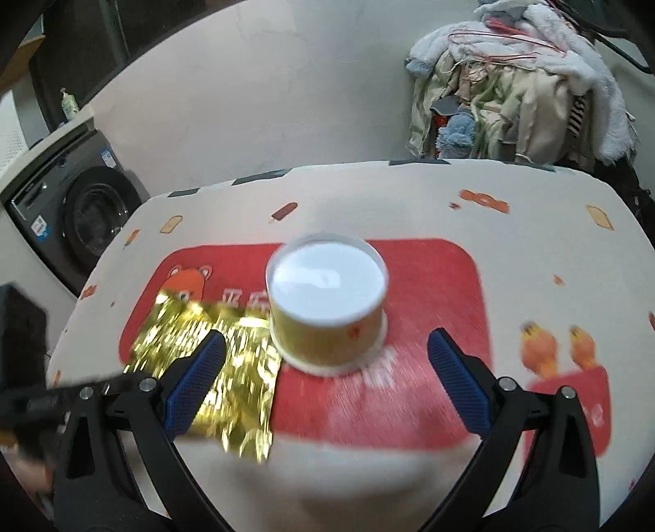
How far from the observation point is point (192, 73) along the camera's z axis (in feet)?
2.162

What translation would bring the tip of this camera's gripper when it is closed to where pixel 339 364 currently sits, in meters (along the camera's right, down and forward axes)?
(0.006, 0.027, 0.019)

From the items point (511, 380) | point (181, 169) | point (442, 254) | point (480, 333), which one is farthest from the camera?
point (181, 169)

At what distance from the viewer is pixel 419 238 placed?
226 millimetres

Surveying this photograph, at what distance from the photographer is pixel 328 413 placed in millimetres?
143

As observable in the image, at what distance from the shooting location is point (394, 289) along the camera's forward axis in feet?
0.645

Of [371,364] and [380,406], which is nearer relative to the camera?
[380,406]

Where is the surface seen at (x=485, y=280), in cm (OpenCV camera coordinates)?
(12.9, 1.6, 17.8)

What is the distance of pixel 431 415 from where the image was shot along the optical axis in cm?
12.7

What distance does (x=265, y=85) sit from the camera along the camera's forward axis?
0.761m

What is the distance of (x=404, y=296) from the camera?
19.0 cm

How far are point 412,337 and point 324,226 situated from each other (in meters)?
0.152

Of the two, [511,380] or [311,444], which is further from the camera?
[311,444]

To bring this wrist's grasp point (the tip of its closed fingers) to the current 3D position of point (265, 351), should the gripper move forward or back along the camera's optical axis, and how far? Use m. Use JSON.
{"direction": "forward", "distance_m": 0.051}

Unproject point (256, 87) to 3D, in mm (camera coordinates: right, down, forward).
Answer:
(-270, -662, 763)

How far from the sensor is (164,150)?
88.1 cm

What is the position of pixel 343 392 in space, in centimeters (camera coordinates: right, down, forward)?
(1.0, 8.7, 15.1)

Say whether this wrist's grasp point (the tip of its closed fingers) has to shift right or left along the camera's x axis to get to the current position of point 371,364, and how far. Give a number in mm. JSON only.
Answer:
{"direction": "right", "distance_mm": 29}

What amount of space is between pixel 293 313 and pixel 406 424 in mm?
99

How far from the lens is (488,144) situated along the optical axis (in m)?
0.485

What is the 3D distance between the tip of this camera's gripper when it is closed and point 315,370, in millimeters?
41

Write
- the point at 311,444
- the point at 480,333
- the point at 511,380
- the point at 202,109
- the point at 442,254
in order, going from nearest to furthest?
the point at 511,380 < the point at 311,444 < the point at 480,333 < the point at 442,254 < the point at 202,109

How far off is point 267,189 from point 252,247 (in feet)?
0.420

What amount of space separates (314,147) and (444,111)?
0.554m

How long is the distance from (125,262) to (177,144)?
810 mm

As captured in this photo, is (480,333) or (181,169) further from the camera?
(181,169)

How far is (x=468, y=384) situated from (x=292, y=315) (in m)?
0.089
